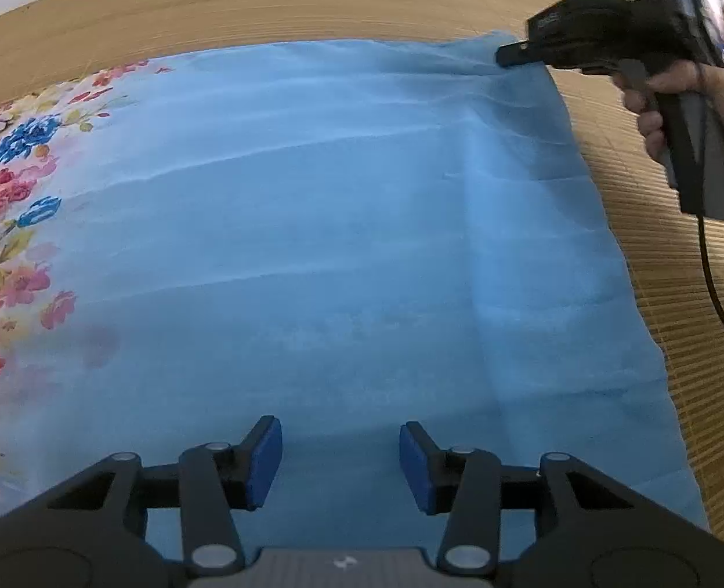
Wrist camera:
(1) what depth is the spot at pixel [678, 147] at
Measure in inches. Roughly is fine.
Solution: About 8 in.
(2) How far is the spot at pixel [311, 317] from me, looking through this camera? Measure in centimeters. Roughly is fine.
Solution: Its depth is about 19 cm.
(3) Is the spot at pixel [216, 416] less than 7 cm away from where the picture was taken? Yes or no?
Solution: No.
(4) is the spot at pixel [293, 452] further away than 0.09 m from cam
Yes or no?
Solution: Yes.
